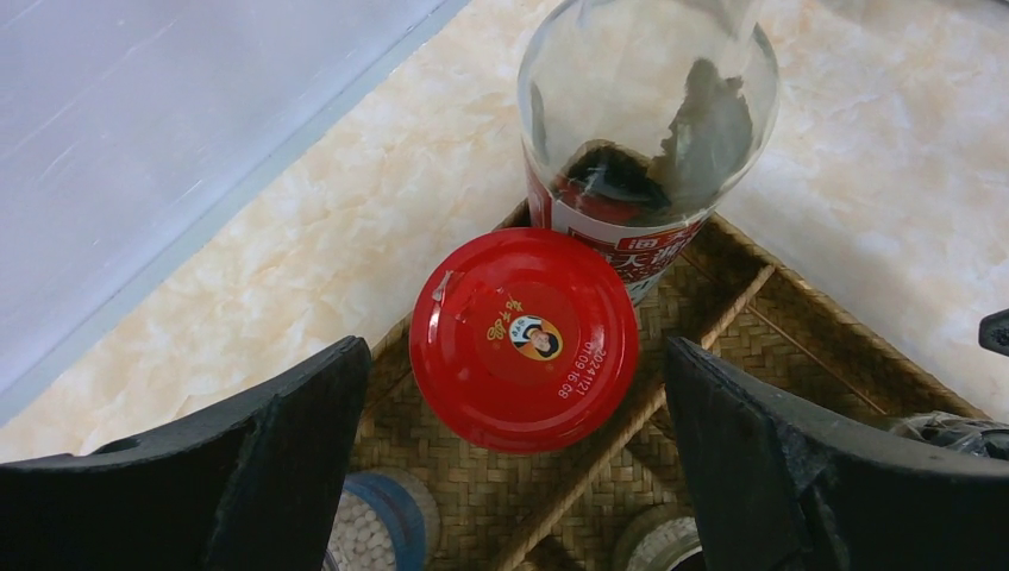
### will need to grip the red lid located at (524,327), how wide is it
Approx. 6.5 cm.

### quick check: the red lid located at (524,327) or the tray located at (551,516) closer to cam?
The red lid.

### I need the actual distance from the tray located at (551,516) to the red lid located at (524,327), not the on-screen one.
Approx. 9.9 cm.

